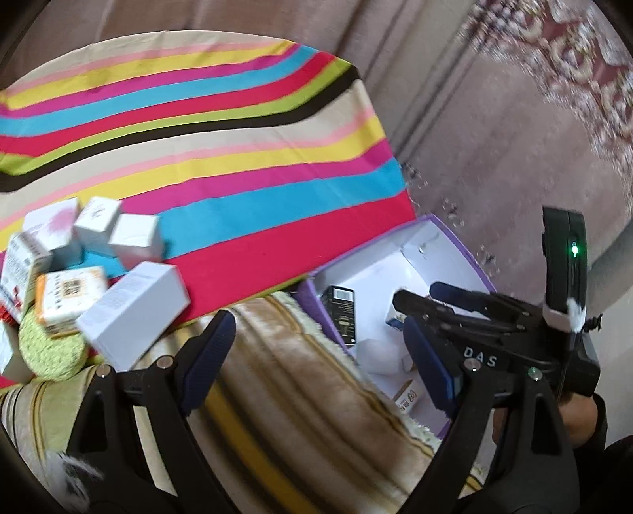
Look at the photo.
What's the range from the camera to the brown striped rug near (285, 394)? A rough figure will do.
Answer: 13 centimetres.
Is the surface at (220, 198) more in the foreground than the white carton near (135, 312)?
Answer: No.
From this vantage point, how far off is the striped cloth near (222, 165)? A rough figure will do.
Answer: 31 centimetres.
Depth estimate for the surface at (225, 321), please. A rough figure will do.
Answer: 10 centimetres.
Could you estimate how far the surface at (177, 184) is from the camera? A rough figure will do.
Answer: 26 centimetres.
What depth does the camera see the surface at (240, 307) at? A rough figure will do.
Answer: 20 centimetres.
